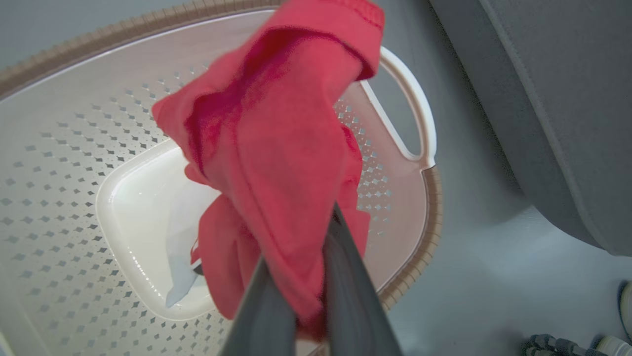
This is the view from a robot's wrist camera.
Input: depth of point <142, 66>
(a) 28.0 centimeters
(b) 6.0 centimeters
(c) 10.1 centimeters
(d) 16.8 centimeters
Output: (d) 16.8 centimeters
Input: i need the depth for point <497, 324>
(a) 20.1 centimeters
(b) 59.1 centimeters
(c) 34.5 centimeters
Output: (c) 34.5 centimeters
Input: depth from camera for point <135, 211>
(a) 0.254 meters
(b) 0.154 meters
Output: (a) 0.254 meters
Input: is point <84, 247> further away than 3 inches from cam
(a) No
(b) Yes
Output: (b) Yes
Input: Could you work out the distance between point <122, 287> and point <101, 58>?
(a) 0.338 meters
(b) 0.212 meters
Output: (b) 0.212 meters
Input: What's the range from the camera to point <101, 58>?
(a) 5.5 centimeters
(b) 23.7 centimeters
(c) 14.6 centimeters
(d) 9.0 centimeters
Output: (c) 14.6 centimeters
